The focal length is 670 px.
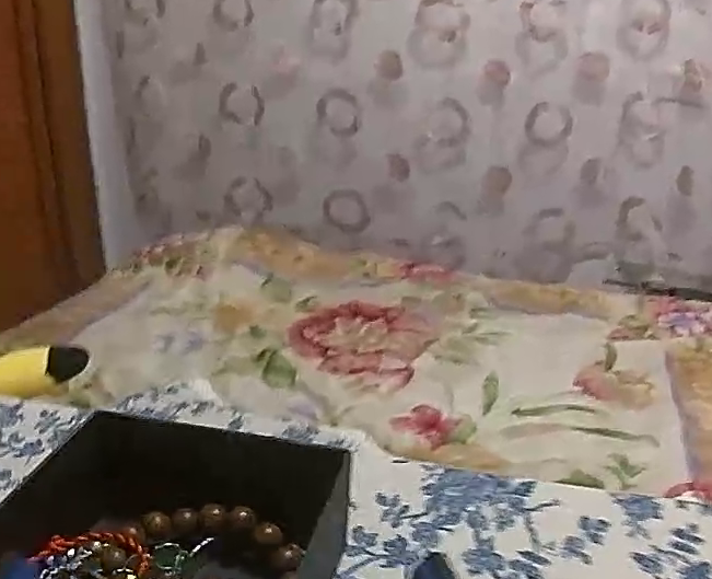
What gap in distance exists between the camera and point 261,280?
136.7 centimetres

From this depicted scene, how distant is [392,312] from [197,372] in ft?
1.354

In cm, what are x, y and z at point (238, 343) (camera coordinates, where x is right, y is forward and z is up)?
(-19.7, 112.4, -9.0)

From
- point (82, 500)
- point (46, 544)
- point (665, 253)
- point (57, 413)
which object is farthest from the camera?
point (665, 253)

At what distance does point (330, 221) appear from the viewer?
2209mm

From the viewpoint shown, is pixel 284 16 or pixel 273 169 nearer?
pixel 284 16

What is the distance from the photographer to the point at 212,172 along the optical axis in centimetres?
223.3

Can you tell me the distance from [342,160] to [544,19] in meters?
0.784

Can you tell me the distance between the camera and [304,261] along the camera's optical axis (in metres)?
1.451

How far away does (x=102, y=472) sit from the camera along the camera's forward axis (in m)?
0.304

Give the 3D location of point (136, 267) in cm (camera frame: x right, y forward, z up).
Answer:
(-46.1, 137.8, 5.3)

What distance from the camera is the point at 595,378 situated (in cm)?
105.2

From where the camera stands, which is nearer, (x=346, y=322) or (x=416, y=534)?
(x=416, y=534)

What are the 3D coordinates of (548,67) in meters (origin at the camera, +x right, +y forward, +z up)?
(0.591, 1.892, 0.669)

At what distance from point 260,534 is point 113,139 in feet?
7.246

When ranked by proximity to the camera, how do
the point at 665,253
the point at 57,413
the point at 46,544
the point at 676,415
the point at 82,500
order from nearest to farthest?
1. the point at 46,544
2. the point at 82,500
3. the point at 57,413
4. the point at 676,415
5. the point at 665,253

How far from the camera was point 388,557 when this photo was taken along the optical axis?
0.295m

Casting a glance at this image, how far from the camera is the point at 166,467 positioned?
0.298 meters

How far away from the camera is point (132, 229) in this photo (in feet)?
7.783

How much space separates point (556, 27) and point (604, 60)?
0.167m

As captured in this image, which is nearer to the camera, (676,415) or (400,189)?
(676,415)

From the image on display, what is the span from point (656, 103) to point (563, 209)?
455 mm

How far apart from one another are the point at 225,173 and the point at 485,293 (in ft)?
3.885
